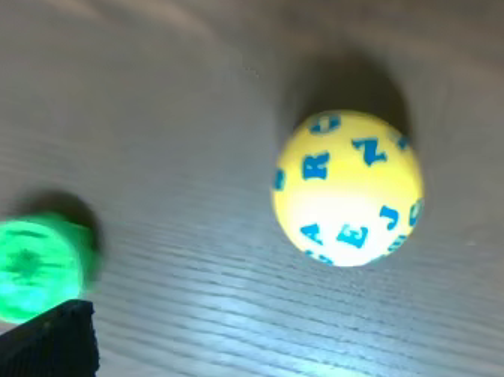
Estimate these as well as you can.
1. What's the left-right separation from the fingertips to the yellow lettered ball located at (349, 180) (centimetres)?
right 1.1 centimetres
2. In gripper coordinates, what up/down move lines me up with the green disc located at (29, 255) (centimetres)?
down 6.9 centimetres
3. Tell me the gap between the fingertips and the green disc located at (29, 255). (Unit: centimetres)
19.0 centimetres
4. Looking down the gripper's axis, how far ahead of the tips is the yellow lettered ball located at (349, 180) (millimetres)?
92 millimetres
